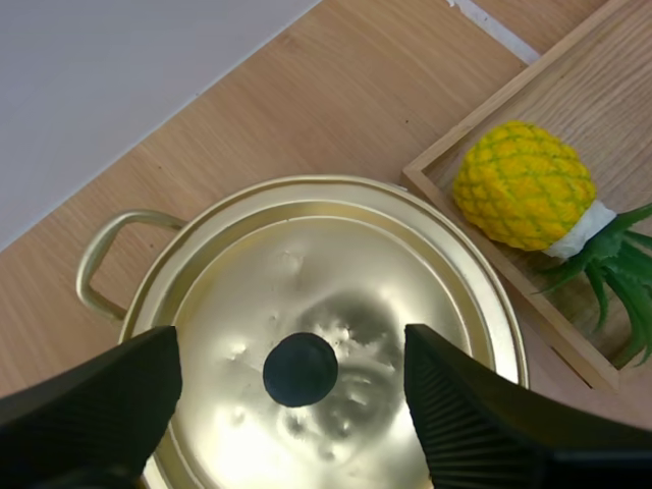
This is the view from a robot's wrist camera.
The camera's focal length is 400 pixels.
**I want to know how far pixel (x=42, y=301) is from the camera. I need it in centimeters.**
25.9 centimeters

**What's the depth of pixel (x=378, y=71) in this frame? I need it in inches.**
10.9 inches

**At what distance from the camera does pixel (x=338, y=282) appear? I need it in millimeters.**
172 millimeters

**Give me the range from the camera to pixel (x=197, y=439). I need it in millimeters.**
165 millimeters

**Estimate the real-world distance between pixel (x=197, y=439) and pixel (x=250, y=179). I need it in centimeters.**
16.1 centimeters

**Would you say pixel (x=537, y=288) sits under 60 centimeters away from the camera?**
yes

